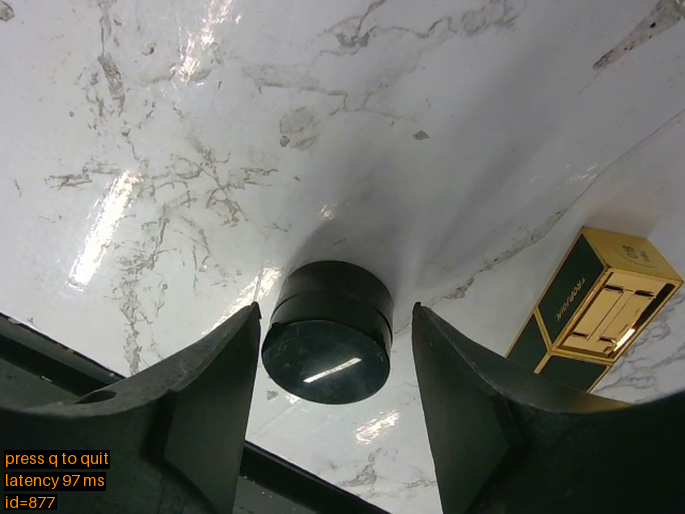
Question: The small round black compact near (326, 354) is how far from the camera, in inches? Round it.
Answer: 6

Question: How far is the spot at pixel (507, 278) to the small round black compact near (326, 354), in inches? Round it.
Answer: 3

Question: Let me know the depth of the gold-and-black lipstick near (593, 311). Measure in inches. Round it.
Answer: 5

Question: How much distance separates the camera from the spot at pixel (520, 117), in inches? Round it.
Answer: 5

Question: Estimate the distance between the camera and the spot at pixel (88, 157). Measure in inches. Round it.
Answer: 6

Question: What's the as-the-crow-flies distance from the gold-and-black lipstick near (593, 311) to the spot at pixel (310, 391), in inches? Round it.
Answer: 4

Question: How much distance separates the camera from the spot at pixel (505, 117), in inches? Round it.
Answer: 5

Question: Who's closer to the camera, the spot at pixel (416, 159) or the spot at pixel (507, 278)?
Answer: spot at pixel (416, 159)

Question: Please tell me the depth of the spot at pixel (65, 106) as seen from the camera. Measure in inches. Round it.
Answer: 5

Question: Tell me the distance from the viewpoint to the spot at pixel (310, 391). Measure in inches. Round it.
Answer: 6

